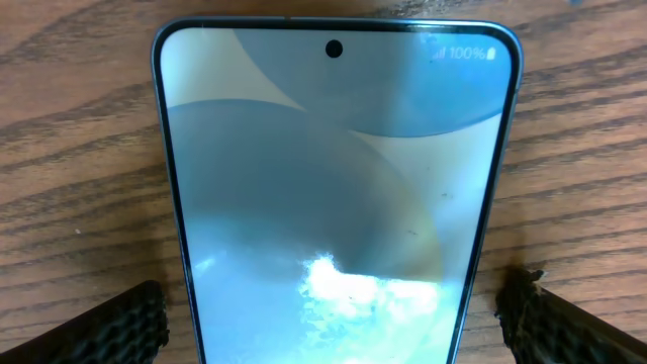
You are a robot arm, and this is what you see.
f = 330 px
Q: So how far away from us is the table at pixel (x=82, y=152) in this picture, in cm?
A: The table at pixel (x=82, y=152) sits about 8.3 centimetres away.
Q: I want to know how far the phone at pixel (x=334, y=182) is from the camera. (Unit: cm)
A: Looks like 7.6 centimetres.
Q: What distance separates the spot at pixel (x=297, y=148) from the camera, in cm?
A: About 7.3 centimetres from the camera.
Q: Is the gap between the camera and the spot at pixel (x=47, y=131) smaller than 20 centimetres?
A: yep
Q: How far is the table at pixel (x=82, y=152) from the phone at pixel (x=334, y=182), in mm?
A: Approximately 65 millimetres.
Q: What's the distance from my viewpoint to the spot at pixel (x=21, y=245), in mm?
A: The depth is 93 millimetres.
